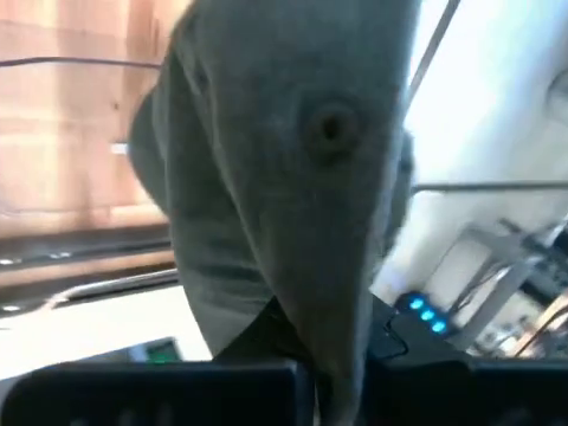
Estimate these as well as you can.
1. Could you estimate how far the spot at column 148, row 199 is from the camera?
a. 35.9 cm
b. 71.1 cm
a. 35.9 cm
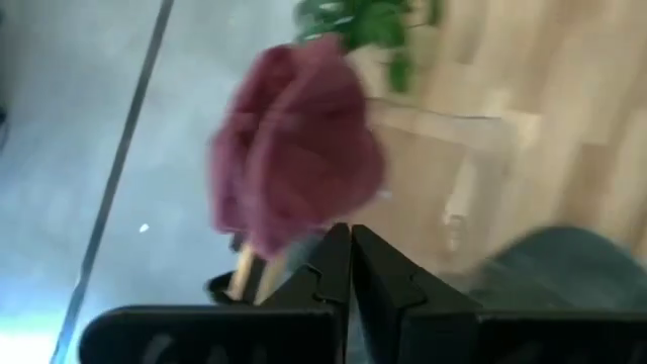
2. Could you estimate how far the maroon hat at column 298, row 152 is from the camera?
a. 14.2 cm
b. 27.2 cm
b. 27.2 cm
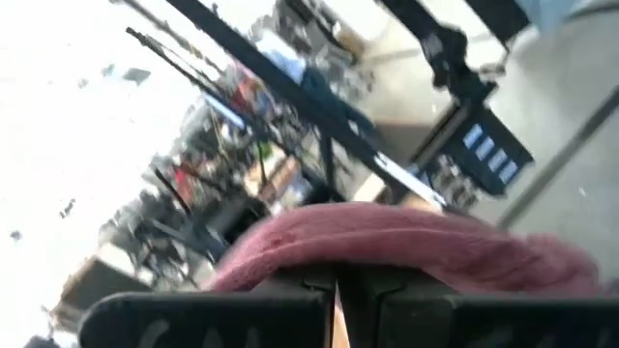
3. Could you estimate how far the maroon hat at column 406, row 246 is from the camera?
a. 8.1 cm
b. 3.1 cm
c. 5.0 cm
a. 8.1 cm
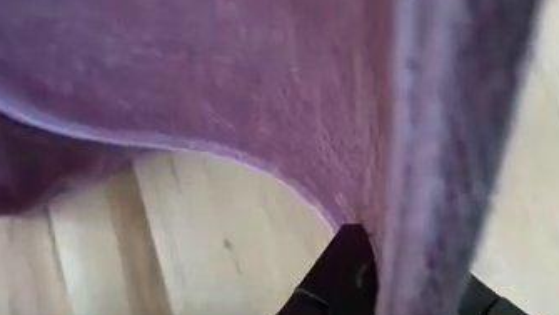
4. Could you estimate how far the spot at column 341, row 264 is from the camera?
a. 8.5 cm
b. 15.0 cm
a. 8.5 cm
